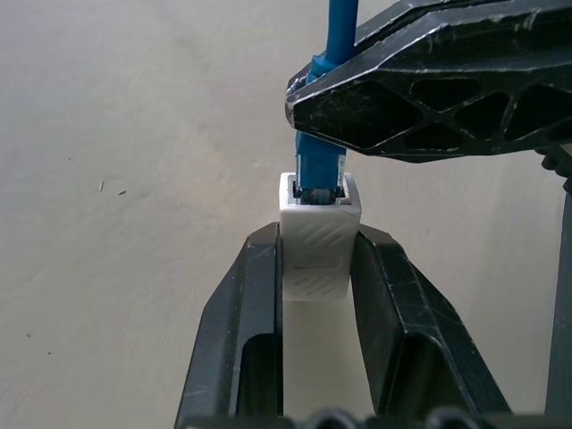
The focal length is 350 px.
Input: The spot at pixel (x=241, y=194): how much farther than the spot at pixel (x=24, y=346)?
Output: 3.1 centimeters.
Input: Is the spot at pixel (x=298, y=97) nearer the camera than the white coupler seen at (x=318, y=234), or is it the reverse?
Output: The spot at pixel (x=298, y=97).
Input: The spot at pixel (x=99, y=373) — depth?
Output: 9.1 centimeters.
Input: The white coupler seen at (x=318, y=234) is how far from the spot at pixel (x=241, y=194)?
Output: 3.8 centimeters.
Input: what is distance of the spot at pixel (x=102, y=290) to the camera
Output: 9.6 centimeters.
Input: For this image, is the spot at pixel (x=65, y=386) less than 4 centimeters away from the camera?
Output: No.
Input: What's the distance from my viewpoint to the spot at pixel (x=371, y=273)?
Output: 7.8 centimeters.
